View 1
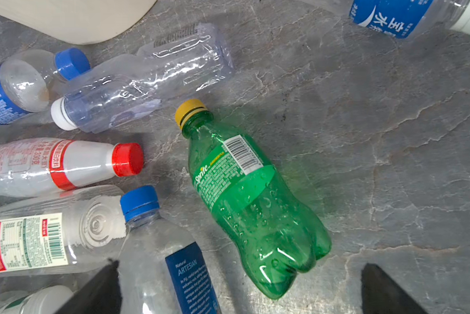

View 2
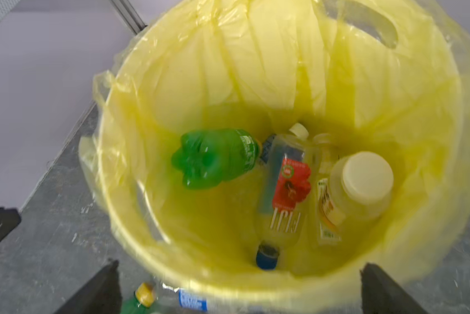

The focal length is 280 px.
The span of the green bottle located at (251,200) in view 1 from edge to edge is 0.057 m.
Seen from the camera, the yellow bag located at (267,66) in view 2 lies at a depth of 0.364 m.
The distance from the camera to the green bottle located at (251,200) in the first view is 0.193 m.
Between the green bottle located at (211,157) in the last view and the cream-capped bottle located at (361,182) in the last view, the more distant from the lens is the green bottle.
